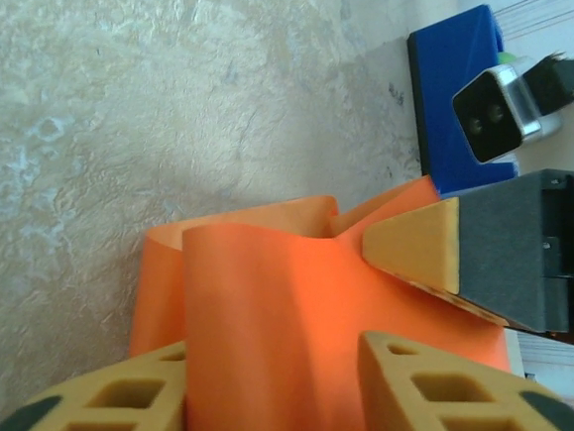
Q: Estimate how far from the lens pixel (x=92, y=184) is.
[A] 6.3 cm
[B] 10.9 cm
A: B
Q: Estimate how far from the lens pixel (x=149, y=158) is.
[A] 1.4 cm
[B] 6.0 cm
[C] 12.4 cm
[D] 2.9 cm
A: C
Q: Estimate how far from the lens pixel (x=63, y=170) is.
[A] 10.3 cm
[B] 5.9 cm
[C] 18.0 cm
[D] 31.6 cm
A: A
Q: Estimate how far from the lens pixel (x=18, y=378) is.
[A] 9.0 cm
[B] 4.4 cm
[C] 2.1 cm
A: A
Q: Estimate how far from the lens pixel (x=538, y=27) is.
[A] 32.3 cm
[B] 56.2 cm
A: B
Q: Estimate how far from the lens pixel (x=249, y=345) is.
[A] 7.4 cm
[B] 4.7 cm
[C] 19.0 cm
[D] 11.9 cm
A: A
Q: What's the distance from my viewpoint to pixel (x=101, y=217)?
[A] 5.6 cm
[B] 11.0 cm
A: B
